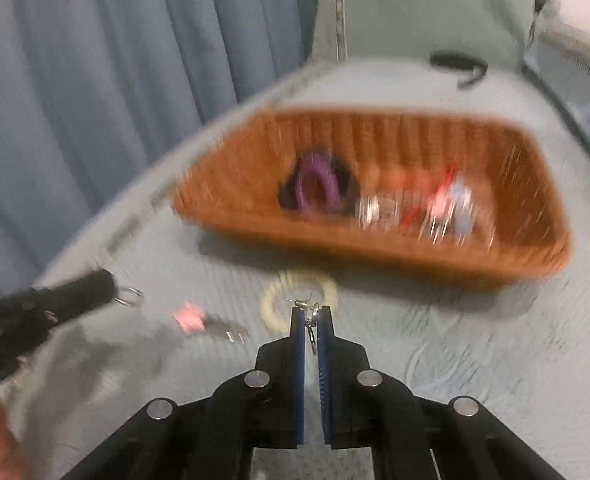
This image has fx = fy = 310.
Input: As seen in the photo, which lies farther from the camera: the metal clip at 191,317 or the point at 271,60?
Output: The point at 271,60.
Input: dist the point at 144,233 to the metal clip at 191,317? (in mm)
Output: 165mm.
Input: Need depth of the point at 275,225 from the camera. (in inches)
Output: 7.6in.
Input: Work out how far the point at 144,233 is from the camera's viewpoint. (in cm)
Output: 33.0cm.
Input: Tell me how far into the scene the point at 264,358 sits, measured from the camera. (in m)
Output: 0.089m.
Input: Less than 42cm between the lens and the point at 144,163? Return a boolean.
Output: False
